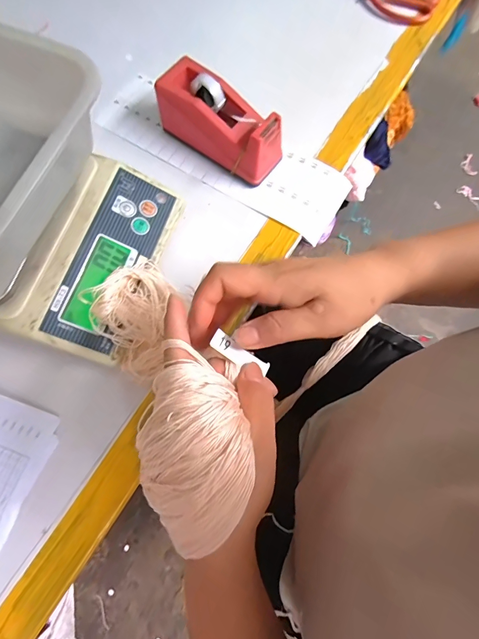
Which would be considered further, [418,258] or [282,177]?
[282,177]

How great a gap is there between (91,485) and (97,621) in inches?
31.10

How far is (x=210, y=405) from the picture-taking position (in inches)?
8.06

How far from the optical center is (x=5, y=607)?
0.305 m

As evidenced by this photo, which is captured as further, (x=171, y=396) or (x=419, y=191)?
(x=419, y=191)

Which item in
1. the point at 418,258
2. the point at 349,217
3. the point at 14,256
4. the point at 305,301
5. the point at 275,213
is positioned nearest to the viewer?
the point at 305,301

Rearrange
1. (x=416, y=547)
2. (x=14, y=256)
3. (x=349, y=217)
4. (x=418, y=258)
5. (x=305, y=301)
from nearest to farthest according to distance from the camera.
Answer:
1. (x=416, y=547)
2. (x=305, y=301)
3. (x=418, y=258)
4. (x=14, y=256)
5. (x=349, y=217)

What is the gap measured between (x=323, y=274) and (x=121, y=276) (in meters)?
0.199

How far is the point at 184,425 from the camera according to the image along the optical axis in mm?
197

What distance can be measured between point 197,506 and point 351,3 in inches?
28.53

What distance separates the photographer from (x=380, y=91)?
0.478 m

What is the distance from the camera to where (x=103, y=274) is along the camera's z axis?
1.169ft

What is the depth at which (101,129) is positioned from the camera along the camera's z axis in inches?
18.30

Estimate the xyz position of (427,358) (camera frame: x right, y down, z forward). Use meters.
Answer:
(0.150, 0.031, 0.280)

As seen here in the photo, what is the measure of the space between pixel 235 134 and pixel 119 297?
22.2cm

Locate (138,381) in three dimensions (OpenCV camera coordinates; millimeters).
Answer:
(-98, 60, 342)

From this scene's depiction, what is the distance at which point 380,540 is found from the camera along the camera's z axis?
0.201 metres

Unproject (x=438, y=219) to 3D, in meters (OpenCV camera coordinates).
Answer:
(0.694, -0.348, 1.223)

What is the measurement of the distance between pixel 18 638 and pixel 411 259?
44.9 centimetres

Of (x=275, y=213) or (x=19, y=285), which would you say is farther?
(x=275, y=213)

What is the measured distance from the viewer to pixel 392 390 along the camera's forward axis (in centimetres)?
28.0

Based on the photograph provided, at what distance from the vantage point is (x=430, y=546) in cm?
17.8

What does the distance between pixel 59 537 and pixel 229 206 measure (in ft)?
1.264
